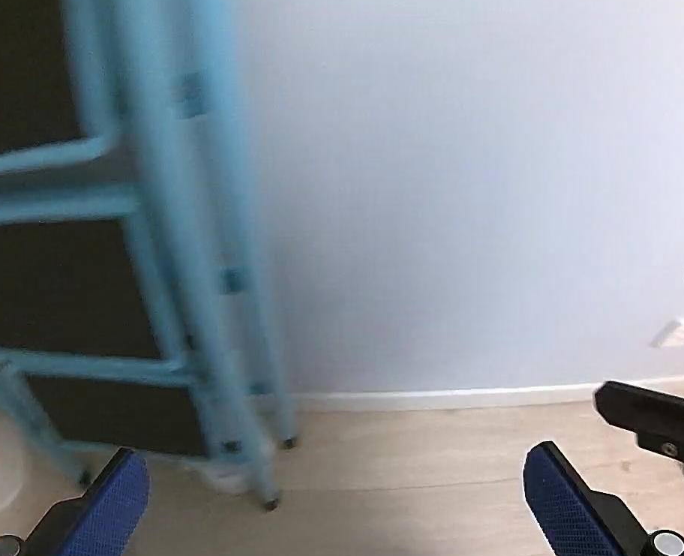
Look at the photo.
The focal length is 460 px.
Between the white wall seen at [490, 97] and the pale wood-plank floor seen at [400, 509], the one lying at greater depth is the pale wood-plank floor.
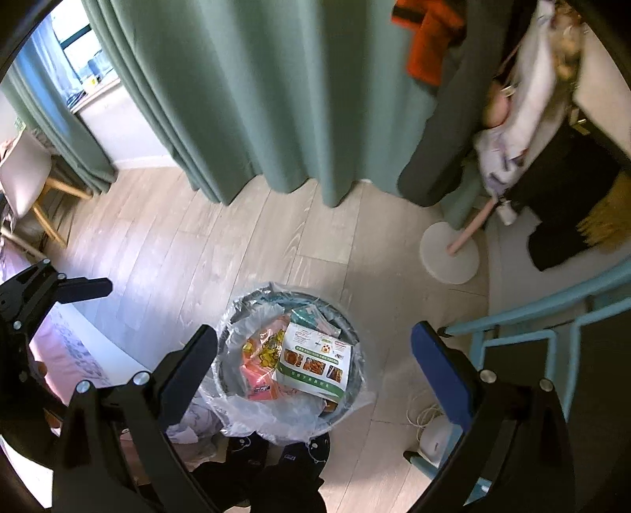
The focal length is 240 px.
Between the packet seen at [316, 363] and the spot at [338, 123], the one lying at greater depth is the spot at [338, 123].
